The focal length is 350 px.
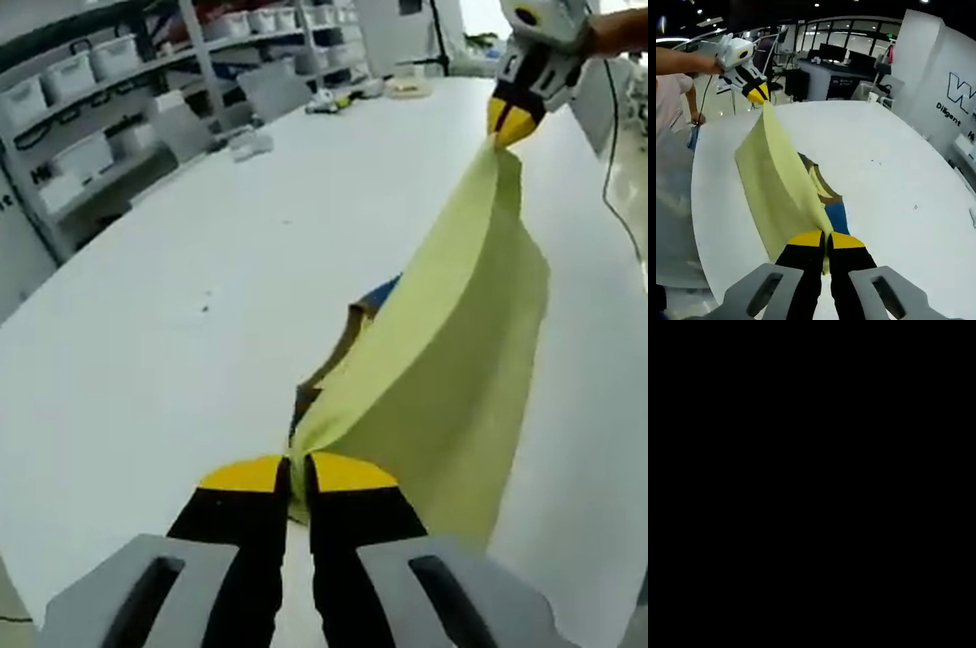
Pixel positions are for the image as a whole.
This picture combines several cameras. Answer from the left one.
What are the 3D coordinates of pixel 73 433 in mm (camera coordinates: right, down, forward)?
(-321, 151, 351)

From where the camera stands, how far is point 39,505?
10.88 inches

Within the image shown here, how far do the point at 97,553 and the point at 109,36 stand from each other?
123.14 inches

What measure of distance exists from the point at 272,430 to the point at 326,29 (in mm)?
4695

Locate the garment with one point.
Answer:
[451,363]

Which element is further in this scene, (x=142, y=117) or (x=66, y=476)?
(x=142, y=117)

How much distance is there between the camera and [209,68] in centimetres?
187.4

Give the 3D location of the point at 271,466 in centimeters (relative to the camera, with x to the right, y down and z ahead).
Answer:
(-1.5, 4.4, 9.9)

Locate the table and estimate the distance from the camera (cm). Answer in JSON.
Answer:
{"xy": [148, 297], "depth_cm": 52.5}

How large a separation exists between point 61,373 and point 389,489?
22.13 inches

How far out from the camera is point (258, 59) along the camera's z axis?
290.0 centimetres

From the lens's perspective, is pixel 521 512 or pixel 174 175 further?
pixel 174 175

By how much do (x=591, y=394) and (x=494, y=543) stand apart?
0.173m

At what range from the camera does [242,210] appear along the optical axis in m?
0.676

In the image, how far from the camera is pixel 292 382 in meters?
0.358

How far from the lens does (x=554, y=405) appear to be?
0.271 meters

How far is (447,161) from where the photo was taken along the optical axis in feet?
2.184

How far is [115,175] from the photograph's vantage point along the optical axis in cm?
165.3
